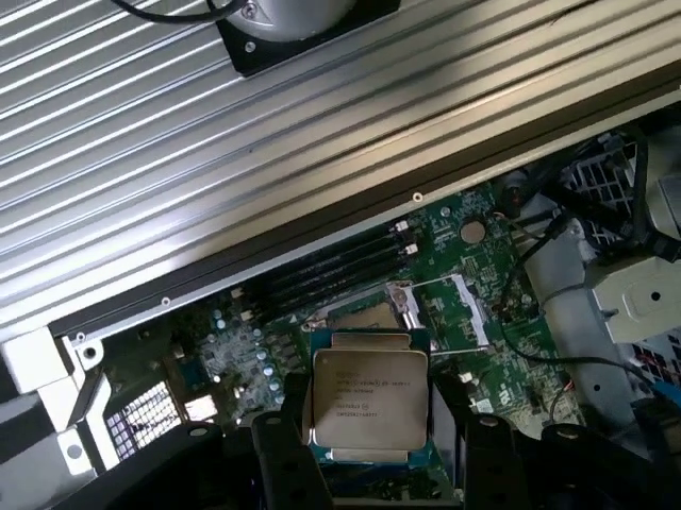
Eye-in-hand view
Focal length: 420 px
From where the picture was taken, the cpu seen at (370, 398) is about 13.9cm away.
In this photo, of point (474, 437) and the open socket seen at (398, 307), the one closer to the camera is point (474, 437).
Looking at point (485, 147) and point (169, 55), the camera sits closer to point (485, 147).
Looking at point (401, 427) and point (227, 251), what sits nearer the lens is point (401, 427).
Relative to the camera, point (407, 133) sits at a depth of 37.8cm.
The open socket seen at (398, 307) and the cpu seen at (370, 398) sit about 21.8cm from each other.
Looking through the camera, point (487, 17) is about 37.1cm away.
